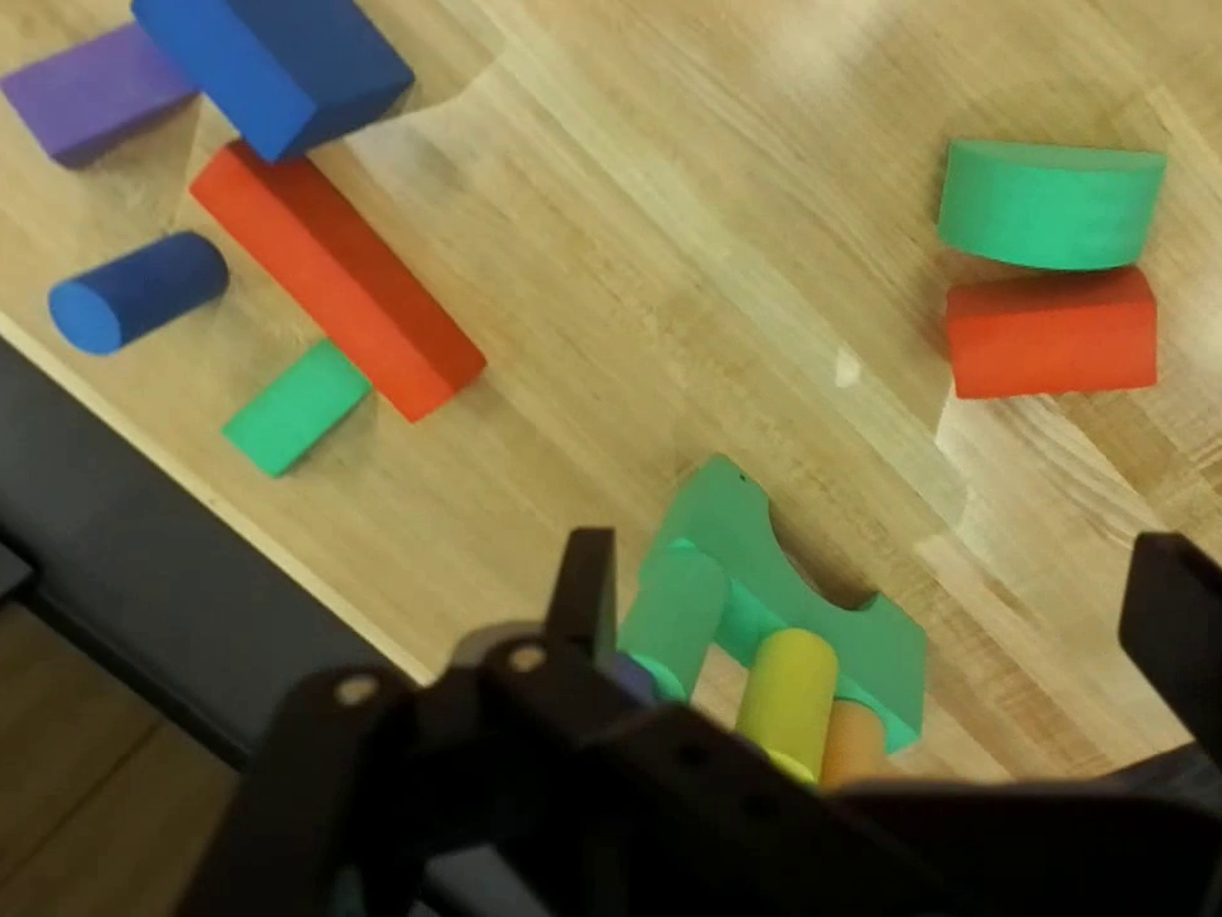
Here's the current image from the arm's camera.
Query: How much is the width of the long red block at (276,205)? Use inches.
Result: Roughly 2.0 inches.
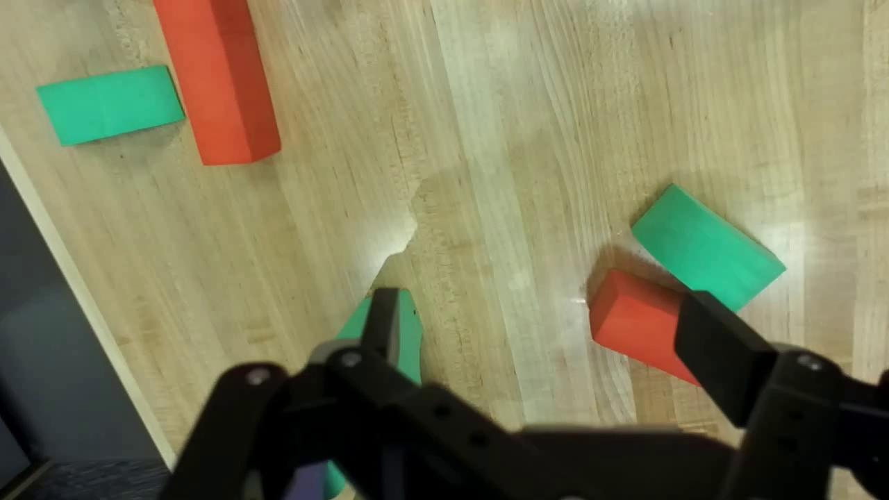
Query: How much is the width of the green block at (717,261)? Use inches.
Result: Roughly 1.6 inches.
